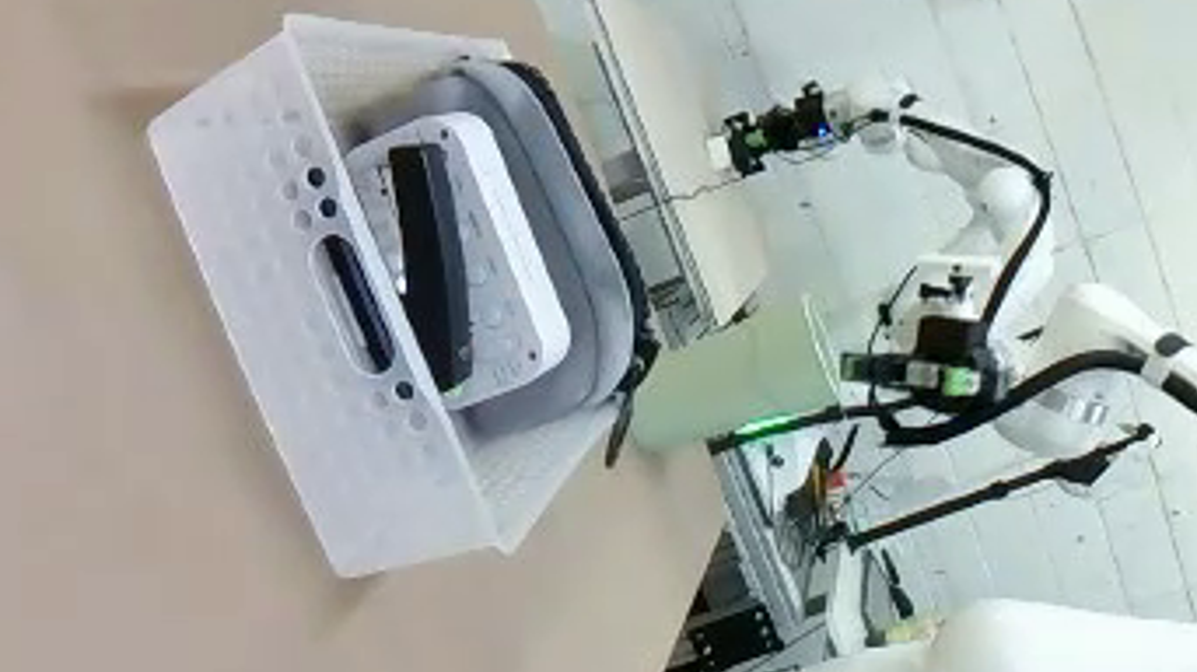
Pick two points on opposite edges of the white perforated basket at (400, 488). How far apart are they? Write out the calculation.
Actual size ≈ 20.8 cm
Opposite edges: (305, 19), (459, 550)
Size in pixels = √((459 − 305)² + (550 − 19)²) = 553 px
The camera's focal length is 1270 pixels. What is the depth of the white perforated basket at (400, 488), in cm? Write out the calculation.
Depth = focal length × actual size ÷ size in pixels = 1270 × 20.8 ÷ 553 = 47.8 cm
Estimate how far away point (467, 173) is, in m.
0.576
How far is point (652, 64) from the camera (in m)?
2.249
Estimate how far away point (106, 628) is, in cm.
34.7
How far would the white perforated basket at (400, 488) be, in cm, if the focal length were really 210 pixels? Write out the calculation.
Depth = focal length × actual size ÷ size in pixels = 210 × 20.8 ÷ 553 = 7.9 cm
